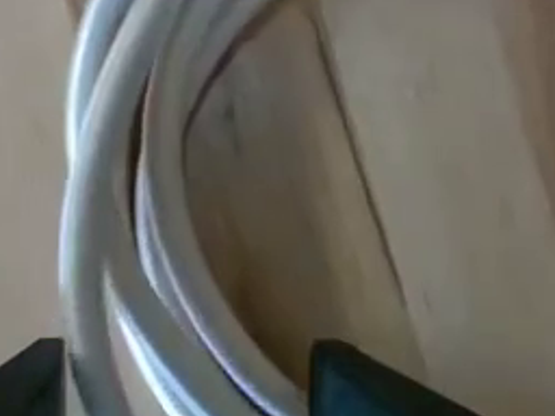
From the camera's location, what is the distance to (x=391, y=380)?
9.3 cm

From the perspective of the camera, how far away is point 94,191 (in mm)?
108

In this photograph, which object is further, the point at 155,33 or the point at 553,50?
the point at 553,50

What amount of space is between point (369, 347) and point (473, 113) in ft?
0.15

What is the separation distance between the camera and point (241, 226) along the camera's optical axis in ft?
0.42

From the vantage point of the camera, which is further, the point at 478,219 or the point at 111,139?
the point at 478,219

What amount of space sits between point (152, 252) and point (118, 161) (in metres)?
0.02

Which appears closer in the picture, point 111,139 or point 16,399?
point 16,399

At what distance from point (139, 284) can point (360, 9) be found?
6.5 centimetres

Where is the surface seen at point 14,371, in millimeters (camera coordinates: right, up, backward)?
(-34, -21, -85)

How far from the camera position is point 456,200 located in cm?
13.1

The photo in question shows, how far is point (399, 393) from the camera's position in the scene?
0.09 m

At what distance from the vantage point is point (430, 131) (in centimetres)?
13.3

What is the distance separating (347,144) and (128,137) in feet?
0.13

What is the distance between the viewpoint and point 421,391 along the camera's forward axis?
0.295 feet

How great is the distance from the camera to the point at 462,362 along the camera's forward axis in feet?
0.41

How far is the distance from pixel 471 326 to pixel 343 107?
0.04m

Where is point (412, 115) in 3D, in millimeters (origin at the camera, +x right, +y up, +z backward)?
(23, 16, -133)

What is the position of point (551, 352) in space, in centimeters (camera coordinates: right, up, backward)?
(4.5, -2.5, -12.8)

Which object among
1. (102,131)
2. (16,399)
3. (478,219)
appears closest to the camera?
(16,399)

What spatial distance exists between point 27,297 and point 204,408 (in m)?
0.04

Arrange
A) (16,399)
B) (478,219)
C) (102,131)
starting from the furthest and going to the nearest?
(478,219), (102,131), (16,399)

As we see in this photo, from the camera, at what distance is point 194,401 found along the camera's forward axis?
0.356 ft
